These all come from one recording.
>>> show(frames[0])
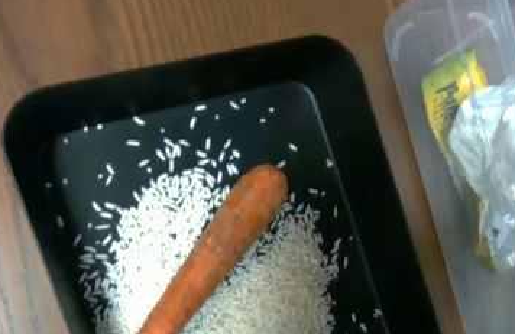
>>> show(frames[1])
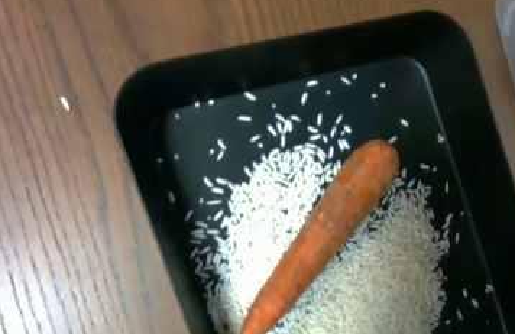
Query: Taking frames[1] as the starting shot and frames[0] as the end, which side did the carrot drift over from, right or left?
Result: Right
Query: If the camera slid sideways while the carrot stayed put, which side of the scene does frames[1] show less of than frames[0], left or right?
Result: Right
